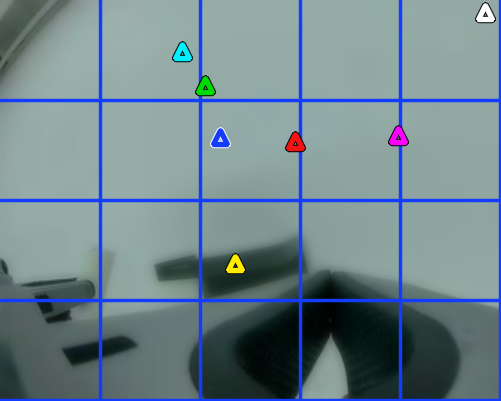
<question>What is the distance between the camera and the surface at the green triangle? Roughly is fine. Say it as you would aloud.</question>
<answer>Forty centimetres</answer>
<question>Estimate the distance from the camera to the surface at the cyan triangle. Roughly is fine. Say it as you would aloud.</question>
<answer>Forty-four centimetres</answer>
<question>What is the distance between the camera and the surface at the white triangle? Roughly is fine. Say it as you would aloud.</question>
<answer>Eighteen centimetres</answer>
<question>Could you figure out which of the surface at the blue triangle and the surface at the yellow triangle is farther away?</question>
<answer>The surface at the blue triangle</answer>
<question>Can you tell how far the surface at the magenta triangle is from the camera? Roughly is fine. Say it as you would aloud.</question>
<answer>Twenty-six centimetres</answer>
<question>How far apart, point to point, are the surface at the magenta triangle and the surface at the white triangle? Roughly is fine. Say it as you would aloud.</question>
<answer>Forty centimetres</answer>
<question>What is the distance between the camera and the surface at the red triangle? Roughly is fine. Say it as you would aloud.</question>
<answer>Thirty-two centimetres</answer>
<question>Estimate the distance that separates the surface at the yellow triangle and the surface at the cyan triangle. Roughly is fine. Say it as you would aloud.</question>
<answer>Forty-five centimetres</answer>
